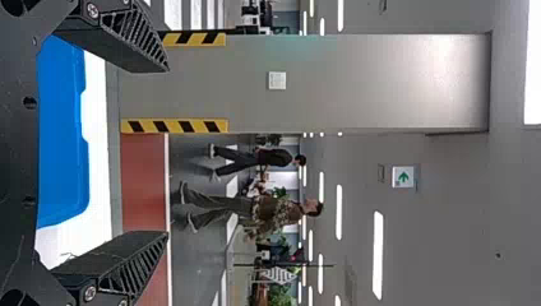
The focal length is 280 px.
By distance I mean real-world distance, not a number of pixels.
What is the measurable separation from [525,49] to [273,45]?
5.201 ft

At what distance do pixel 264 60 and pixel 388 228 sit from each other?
2949 mm

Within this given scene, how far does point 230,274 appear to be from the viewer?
6.758 m

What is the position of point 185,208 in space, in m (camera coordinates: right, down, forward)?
(-1.173, 0.780, 3.802)

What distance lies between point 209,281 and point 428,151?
14.359 ft

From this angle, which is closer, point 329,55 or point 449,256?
point 329,55

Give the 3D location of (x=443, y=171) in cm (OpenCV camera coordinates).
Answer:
(159.2, 18.0, 253.0)

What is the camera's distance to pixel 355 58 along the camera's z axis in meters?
1.989

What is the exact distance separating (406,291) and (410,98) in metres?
2.444

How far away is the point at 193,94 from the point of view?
6.579ft

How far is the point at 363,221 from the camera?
15.942ft

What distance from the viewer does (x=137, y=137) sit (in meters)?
2.464

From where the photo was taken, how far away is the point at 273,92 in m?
2.001

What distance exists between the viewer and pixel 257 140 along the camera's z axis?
11.387 m

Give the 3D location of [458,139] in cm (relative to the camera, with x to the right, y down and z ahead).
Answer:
(158.9, -10.5, 231.6)

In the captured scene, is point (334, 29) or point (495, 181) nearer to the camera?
point (495, 181)

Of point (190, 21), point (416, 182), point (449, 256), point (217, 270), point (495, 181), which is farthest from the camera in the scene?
point (217, 270)

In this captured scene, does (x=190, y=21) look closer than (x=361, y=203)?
Yes

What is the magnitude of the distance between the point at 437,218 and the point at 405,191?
2.232 ft

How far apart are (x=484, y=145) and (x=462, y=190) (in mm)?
439

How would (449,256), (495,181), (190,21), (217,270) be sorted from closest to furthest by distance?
1. (495,181)
2. (449,256)
3. (190,21)
4. (217,270)

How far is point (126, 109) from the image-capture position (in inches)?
79.14

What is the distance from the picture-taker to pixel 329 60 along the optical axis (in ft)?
6.535
